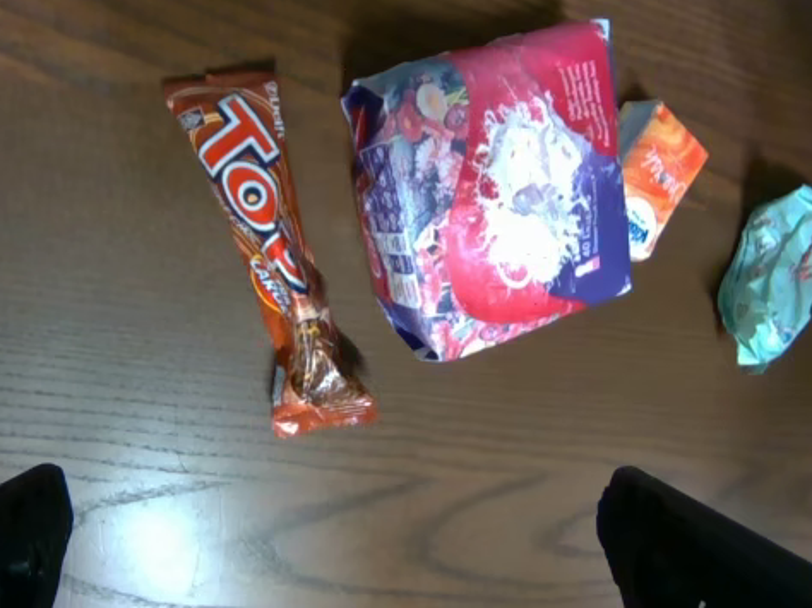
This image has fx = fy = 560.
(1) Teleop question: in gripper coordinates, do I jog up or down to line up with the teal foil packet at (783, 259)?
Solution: Move down.
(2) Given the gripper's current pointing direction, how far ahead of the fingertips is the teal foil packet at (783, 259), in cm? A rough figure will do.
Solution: Approximately 24 centimeters.
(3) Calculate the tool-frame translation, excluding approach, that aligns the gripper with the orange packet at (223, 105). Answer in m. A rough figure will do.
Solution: Move the gripper 0.05 meters left and 0.04 meters up.
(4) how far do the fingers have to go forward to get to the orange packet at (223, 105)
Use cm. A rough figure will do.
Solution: The orange packet at (223, 105) is 18 centimeters ahead.
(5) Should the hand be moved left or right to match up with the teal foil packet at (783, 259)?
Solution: Right.
